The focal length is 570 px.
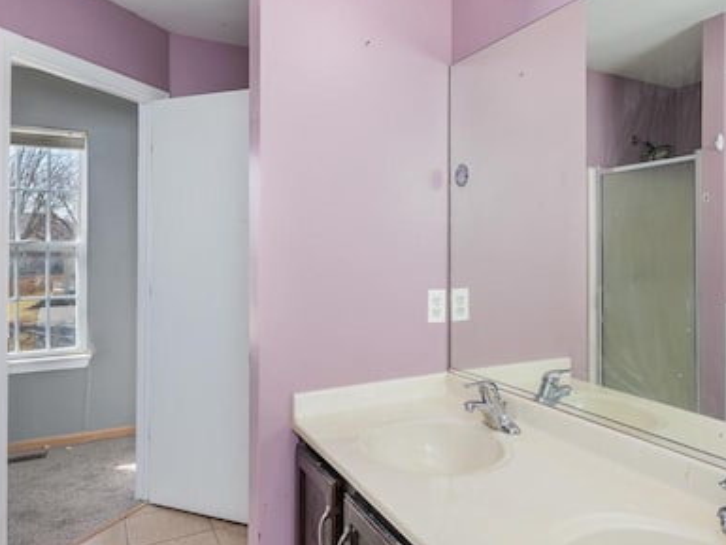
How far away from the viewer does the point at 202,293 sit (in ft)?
9.29

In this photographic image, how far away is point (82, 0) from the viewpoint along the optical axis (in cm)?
268

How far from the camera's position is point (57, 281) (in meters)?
4.03

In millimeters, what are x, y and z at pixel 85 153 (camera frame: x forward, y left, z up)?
(3946, 1727, 775)

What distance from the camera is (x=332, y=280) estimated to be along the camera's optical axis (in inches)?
71.3

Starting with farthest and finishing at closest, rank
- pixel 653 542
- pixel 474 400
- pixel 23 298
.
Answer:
1. pixel 23 298
2. pixel 474 400
3. pixel 653 542

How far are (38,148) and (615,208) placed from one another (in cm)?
370

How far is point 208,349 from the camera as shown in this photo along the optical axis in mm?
2831

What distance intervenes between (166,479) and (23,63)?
194 centimetres

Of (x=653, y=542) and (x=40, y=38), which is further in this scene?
(x=40, y=38)

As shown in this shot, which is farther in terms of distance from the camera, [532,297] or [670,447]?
[532,297]

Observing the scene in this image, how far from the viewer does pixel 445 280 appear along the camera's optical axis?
1963mm

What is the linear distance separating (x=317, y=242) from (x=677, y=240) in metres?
1.02

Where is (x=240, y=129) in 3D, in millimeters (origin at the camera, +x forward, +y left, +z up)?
(2673, 537, 656)

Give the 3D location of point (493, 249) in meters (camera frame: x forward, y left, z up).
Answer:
(1.85, -0.43, 0.08)

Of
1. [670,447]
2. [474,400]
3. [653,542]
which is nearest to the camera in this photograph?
[653,542]

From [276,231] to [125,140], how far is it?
2.70 m

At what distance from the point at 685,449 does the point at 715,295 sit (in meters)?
0.34

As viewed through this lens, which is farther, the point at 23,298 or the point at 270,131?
the point at 23,298

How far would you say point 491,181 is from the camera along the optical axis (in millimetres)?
1833

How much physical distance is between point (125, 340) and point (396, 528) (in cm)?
336

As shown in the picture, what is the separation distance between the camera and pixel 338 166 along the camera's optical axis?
5.87 feet

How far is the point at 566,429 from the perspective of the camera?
145cm
